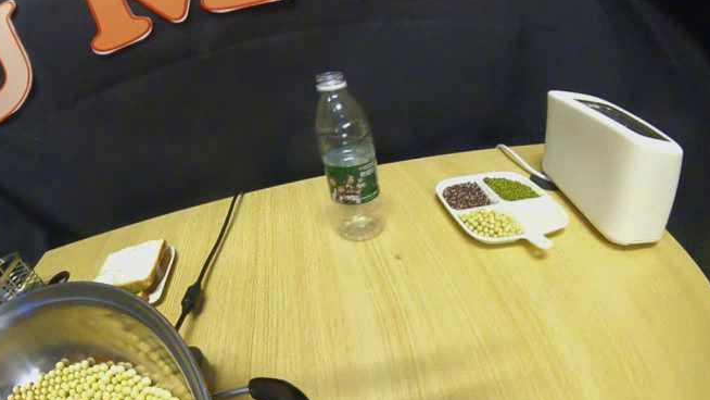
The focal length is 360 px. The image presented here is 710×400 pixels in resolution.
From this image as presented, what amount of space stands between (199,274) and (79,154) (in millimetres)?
406

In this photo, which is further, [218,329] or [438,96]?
[438,96]

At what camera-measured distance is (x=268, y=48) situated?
0.523 metres

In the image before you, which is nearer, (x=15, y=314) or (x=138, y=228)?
(x=15, y=314)

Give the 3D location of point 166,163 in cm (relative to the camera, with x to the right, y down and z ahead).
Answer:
(-33.8, -9.1, 57.8)

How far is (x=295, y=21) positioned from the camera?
50.7 cm

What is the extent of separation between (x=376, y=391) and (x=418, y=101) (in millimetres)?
540

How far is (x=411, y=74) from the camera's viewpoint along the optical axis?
1.931 feet

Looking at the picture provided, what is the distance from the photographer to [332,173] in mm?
384

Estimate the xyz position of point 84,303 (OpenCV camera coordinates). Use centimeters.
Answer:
(-16.9, 6.8, 16.1)

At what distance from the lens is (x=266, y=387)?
4.54 inches

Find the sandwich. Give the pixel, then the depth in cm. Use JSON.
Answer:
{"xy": [135, 264], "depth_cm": 36.7}

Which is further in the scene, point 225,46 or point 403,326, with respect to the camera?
point 225,46

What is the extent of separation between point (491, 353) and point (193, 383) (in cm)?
24.6

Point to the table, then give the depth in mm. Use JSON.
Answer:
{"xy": [480, 353], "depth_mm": 261}

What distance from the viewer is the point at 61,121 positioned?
469 millimetres

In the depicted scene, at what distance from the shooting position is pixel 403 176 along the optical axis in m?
0.558

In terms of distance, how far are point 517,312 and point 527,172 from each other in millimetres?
314

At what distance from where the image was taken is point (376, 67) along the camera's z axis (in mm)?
575

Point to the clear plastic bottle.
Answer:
(347, 158)

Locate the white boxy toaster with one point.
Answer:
[612, 166]
